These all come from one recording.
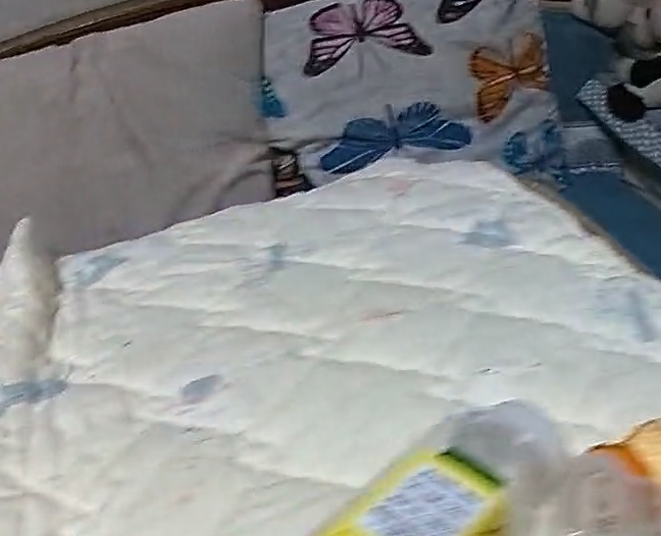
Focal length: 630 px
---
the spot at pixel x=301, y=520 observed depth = 24.7 cm.
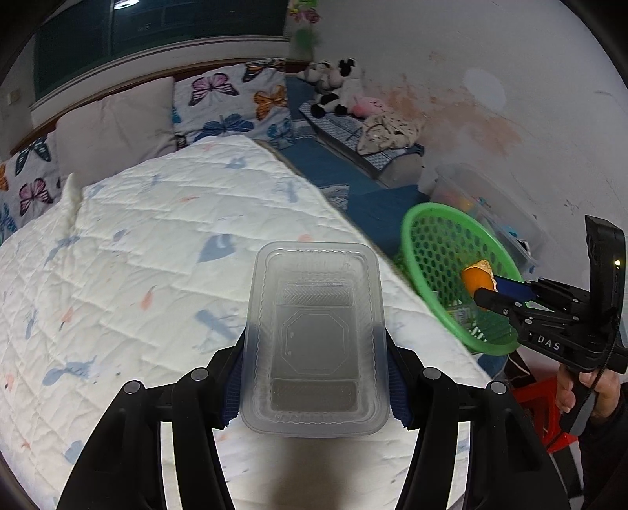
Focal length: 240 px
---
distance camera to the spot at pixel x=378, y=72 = 90.8 cm.
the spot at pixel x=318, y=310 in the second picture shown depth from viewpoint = 13.2 cm.
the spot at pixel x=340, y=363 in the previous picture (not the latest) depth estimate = 33.2 cm.
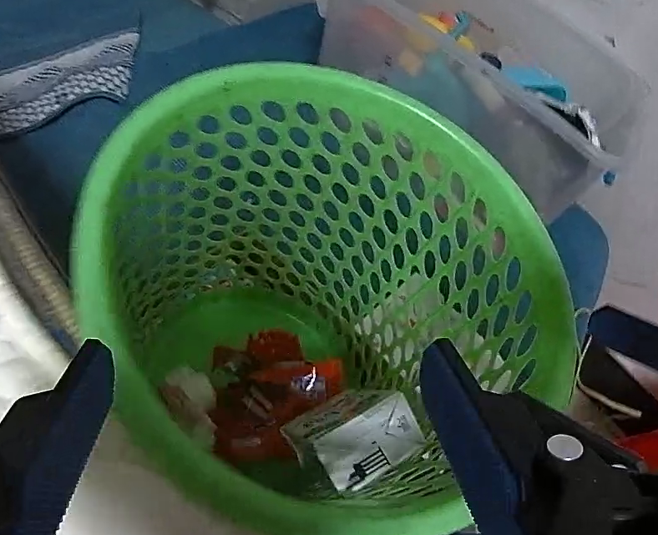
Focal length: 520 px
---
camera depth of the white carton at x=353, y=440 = 30.1 cm.
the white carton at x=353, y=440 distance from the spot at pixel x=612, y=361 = 88.1 cm.
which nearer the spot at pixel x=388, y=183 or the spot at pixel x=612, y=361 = The spot at pixel x=388, y=183.
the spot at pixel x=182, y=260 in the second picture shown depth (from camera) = 23.9 cm.
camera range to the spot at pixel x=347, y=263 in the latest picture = 42.8 cm.
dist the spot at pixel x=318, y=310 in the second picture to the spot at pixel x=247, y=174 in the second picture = 30.2 cm.
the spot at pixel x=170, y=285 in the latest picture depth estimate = 39.3 cm.
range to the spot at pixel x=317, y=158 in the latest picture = 35.6 cm.
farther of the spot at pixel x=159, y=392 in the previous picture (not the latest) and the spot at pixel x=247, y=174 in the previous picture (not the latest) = The spot at pixel x=247, y=174 in the previous picture (not the latest).
